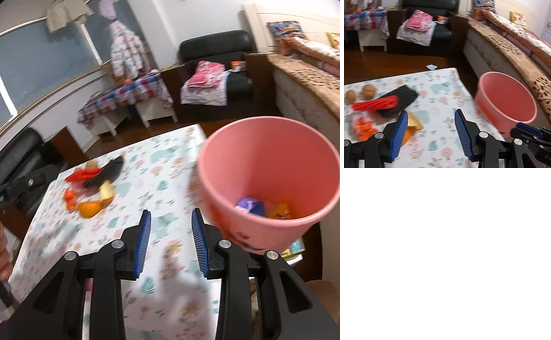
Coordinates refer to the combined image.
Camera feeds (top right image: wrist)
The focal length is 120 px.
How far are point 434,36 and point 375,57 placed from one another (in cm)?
73.9

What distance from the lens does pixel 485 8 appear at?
1.483 meters

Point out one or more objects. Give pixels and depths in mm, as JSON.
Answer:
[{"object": "desk", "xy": [437, 145], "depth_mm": 223}]

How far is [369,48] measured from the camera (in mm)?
1368

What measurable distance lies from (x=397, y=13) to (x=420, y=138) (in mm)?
1262

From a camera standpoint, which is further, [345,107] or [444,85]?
[444,85]

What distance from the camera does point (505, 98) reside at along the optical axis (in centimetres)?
45.0

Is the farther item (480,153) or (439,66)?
(439,66)

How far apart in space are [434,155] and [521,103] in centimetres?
36.4

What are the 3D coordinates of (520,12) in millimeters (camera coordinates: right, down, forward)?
(1465, -1345, 1716)

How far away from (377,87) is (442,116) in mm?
189

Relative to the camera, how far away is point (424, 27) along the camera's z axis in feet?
3.736

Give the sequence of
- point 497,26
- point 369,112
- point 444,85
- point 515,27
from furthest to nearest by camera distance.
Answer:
1. point 497,26
2. point 515,27
3. point 444,85
4. point 369,112

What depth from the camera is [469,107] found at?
0.312 m

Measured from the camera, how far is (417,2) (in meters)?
1.376

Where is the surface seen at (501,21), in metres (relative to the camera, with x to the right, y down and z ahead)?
(0.620, -0.690, 1.123)

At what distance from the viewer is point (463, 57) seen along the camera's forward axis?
1.503 m

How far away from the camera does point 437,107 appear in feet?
0.976
